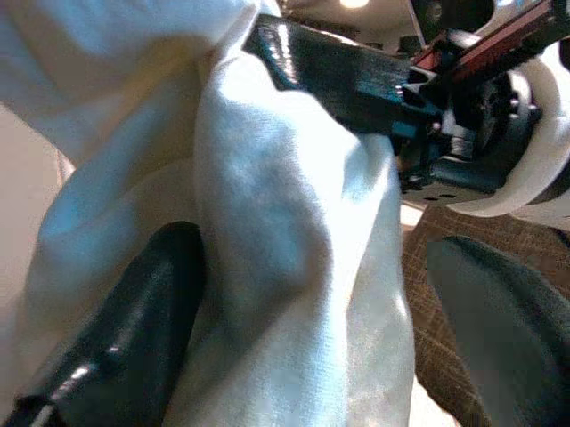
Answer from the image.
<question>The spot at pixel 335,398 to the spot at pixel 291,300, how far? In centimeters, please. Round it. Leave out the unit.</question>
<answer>2</answer>
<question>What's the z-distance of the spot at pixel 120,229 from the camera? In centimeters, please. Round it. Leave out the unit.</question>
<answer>10</answer>
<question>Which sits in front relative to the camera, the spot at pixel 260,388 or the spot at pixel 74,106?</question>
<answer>spot at pixel 260,388</answer>
